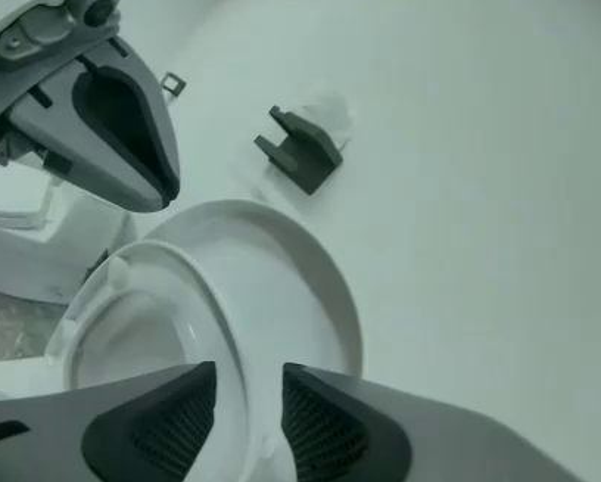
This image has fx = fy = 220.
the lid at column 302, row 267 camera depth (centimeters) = 22.8
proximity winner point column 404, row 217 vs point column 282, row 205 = point column 404, row 217
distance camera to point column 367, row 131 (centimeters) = 43.1
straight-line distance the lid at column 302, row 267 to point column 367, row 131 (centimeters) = 34.6
